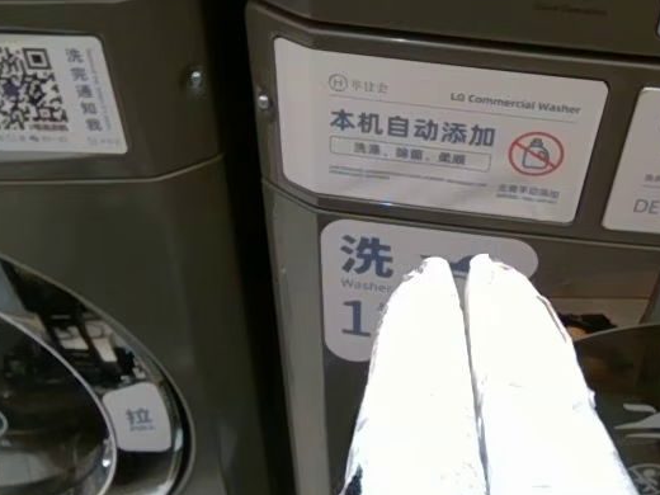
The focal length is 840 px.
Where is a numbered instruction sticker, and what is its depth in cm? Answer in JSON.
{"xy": [409, 132], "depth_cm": 49.9}
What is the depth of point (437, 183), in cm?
52.5
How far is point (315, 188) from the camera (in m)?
0.545
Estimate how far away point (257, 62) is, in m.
0.503
